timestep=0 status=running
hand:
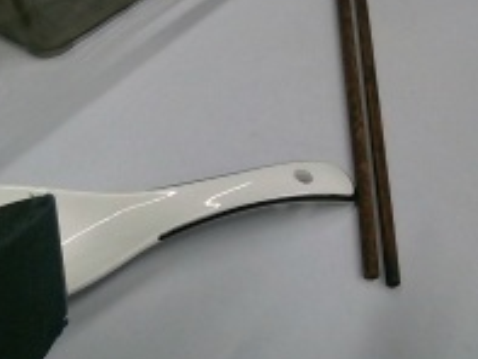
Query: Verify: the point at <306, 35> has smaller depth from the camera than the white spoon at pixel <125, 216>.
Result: No.
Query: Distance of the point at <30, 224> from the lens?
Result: 7.6 centimetres.
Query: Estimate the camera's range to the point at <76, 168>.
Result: 18.6 centimetres.
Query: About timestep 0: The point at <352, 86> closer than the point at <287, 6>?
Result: Yes.
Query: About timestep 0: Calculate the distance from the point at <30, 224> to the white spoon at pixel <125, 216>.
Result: 8.5 centimetres.
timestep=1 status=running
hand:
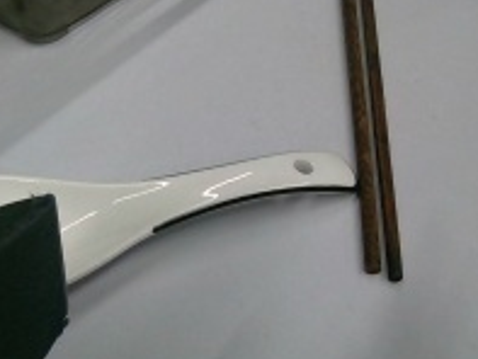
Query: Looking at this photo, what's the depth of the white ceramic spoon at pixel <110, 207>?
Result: 15.5 centimetres.
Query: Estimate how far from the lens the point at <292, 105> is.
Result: 20.1 centimetres.
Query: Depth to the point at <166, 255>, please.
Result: 15.8 centimetres.
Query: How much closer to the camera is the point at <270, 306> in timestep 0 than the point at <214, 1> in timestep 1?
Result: 8.7 centimetres.
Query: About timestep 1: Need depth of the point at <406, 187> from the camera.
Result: 17.7 centimetres.
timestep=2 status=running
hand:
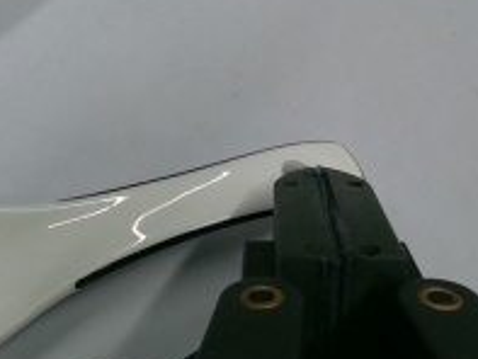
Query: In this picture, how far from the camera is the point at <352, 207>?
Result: 8.8 centimetres.
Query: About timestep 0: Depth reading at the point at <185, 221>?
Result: 15.9 centimetres.
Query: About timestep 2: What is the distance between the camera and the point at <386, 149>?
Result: 13.7 centimetres.
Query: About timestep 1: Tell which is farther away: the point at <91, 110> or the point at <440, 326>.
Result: The point at <91, 110>.
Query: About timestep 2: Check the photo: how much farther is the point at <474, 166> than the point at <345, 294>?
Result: 6.3 centimetres.
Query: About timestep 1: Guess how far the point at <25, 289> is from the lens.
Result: 7.4 centimetres.
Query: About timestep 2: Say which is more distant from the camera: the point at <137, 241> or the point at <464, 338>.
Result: The point at <137, 241>.
